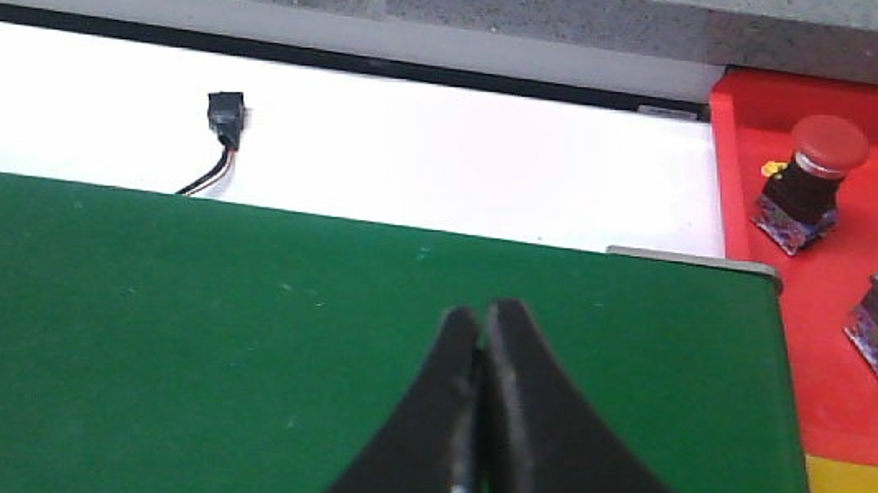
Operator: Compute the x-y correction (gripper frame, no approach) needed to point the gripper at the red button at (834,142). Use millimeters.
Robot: right by 177; down by 74
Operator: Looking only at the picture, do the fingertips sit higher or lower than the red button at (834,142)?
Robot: lower
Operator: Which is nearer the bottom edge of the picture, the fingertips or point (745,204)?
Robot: the fingertips
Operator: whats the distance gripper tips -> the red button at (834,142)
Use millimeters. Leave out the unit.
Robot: 353
